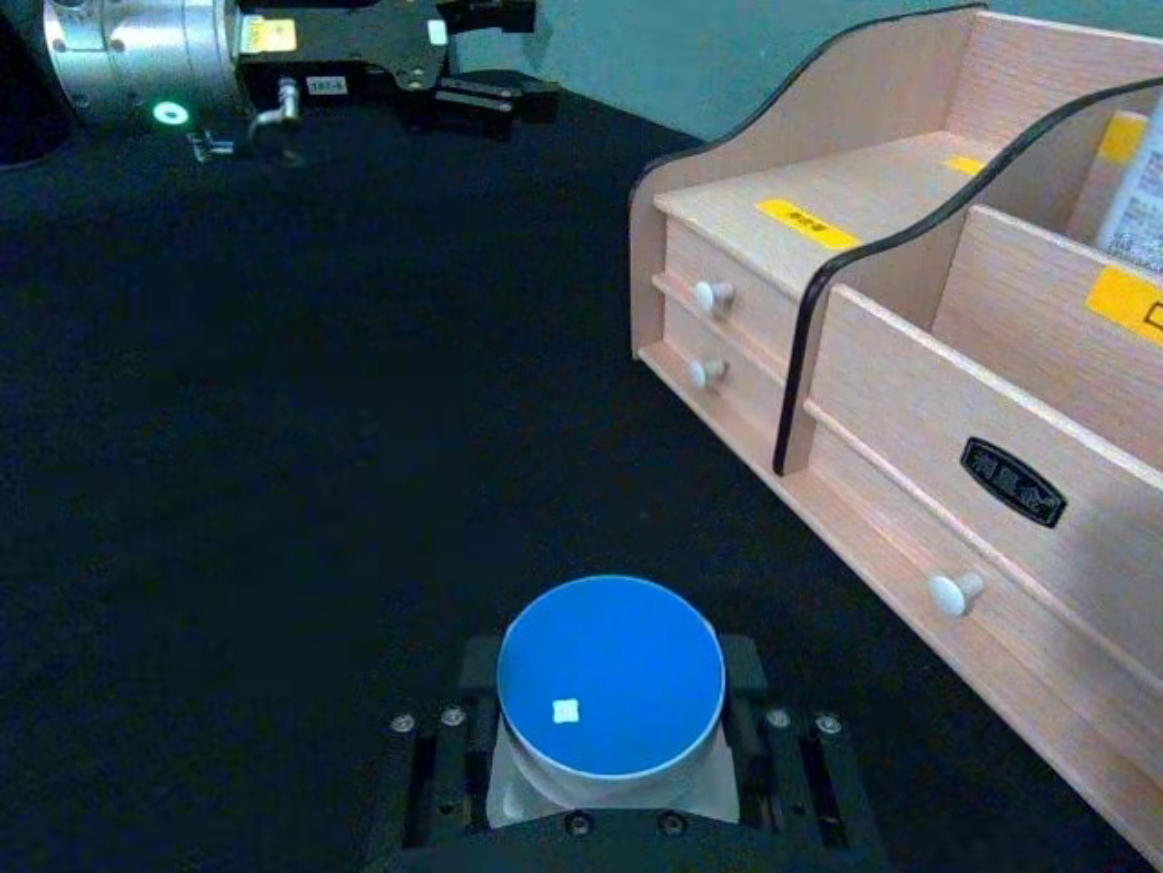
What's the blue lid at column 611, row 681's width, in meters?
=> around 0.047 meters
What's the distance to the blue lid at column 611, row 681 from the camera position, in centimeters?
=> around 14.8 centimeters
